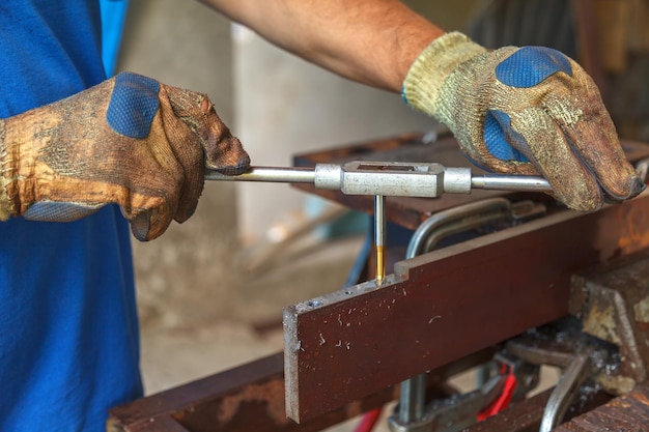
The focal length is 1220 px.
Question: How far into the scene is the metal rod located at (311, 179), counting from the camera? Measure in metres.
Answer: 0.842 metres

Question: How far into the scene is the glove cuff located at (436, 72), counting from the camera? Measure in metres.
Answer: 0.953 metres

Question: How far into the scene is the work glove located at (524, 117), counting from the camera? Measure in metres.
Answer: 0.845 metres

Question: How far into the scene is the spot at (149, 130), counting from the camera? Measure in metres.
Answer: 0.798 metres

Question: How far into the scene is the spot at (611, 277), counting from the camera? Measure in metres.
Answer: 0.939 metres

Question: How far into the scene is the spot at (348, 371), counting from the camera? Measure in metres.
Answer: 0.821 metres

